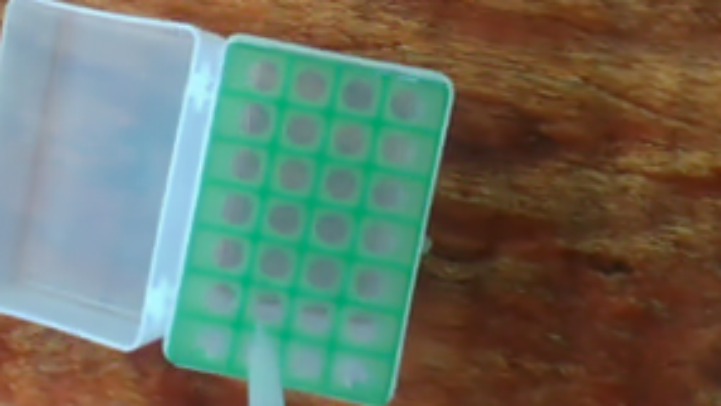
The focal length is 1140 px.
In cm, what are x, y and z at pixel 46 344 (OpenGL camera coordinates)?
(-15.2, -6.8, -54.9)

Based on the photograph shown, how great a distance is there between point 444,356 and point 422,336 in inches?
0.58

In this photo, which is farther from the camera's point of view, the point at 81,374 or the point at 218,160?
the point at 81,374

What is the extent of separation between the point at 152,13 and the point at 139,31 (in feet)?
0.187

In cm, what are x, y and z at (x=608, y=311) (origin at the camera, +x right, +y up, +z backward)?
(11.9, -5.2, -56.1)

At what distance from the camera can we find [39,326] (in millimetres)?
548

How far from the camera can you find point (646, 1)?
54.9 centimetres

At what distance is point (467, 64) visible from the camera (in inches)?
21.52

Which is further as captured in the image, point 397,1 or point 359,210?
point 397,1

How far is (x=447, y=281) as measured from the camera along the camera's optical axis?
1.824ft

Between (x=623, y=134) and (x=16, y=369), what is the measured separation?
314 millimetres

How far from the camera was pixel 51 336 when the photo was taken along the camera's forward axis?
0.548 meters

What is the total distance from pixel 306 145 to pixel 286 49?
3.6cm

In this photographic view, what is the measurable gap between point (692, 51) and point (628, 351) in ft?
0.482

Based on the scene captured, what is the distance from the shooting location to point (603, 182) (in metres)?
0.556

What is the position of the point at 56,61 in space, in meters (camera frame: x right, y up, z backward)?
(-0.129, 0.060, -0.476)

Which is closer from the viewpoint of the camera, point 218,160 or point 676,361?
point 218,160

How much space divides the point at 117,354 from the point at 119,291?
6.0 cm

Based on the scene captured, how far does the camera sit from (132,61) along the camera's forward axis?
48.8 cm

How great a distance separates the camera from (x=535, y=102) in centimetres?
55.0

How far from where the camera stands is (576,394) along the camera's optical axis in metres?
0.564
